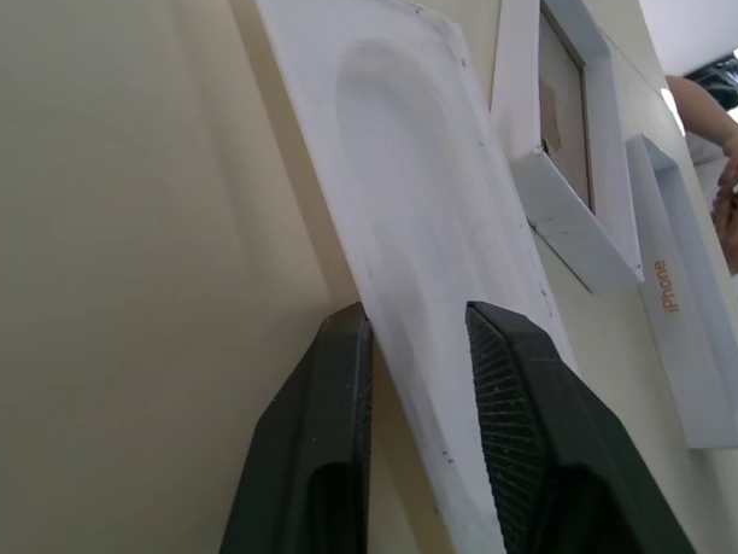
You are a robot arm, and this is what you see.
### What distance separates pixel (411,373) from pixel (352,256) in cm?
around 3 cm

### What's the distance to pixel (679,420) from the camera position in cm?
around 28 cm

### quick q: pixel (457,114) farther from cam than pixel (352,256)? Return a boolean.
true

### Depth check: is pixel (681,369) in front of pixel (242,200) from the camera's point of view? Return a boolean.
false

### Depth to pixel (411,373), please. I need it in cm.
around 10 cm

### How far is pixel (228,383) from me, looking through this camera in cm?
around 8 cm

